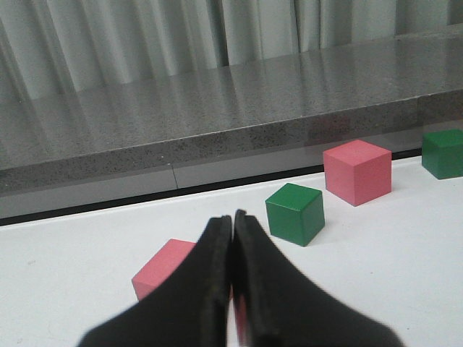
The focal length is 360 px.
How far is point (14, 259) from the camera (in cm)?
47.2
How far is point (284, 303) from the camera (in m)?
0.064
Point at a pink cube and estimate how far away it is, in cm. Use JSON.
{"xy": [357, 165], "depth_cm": 43.6}
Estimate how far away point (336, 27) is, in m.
1.104
